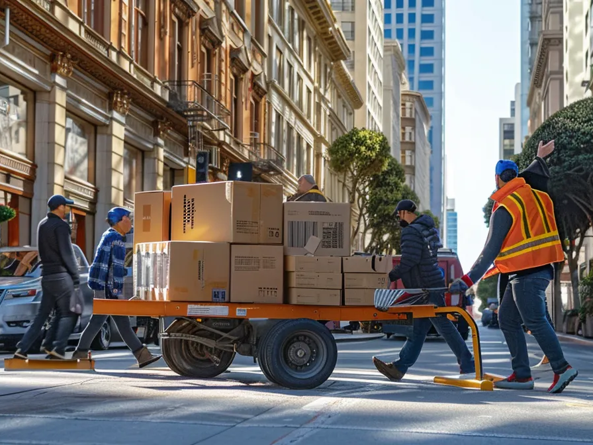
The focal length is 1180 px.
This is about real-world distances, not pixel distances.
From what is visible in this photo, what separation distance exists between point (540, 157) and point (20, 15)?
58.9ft

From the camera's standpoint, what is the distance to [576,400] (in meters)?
8.98

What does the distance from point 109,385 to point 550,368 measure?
3.90 meters

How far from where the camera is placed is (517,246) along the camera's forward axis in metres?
9.41

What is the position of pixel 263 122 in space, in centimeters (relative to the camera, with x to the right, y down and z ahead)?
(-139, -425, 5014)

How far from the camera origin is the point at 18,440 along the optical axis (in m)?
5.94

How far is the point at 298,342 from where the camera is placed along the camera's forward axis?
9649 millimetres

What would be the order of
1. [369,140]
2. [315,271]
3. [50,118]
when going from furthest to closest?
[369,140]
[50,118]
[315,271]

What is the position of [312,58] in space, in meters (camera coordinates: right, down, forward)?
(0.84, -8.93, 64.59)

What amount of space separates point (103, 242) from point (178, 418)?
496 centimetres

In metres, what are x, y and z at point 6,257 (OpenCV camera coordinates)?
(-4.07, 0.50, 16.49)

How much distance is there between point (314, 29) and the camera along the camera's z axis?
64845 mm

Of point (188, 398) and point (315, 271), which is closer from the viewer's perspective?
point (188, 398)

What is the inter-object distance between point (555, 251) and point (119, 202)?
949 inches

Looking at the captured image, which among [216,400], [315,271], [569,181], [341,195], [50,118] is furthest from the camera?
[341,195]

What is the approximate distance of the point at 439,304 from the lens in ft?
34.5

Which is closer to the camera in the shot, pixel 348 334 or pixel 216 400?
pixel 216 400

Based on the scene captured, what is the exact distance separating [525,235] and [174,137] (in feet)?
97.0

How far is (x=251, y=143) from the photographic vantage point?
47.5 metres

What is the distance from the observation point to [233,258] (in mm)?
9799

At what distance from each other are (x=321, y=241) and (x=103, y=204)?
22.3 m

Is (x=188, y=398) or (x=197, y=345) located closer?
(x=188, y=398)

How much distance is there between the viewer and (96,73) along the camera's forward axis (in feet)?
98.9
